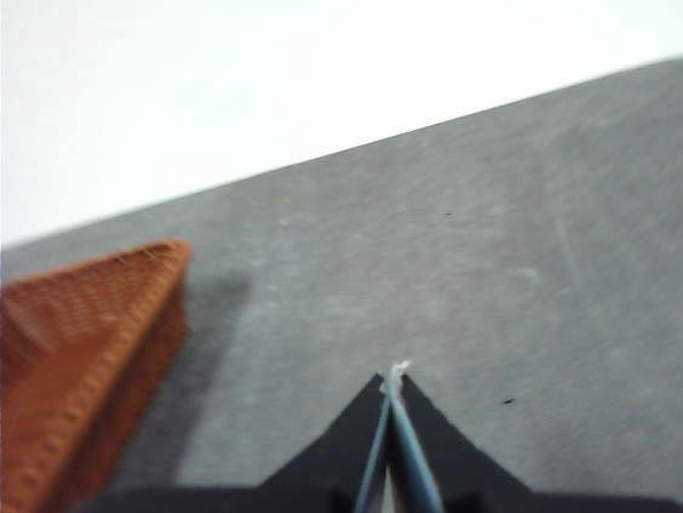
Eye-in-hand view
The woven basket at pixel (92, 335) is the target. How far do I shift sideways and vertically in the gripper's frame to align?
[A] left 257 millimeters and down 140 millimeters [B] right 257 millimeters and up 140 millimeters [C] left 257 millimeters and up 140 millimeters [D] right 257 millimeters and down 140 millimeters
[A]
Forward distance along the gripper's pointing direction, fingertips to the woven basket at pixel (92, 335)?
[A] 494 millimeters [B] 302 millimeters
[B]
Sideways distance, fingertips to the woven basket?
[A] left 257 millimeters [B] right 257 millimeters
[A]
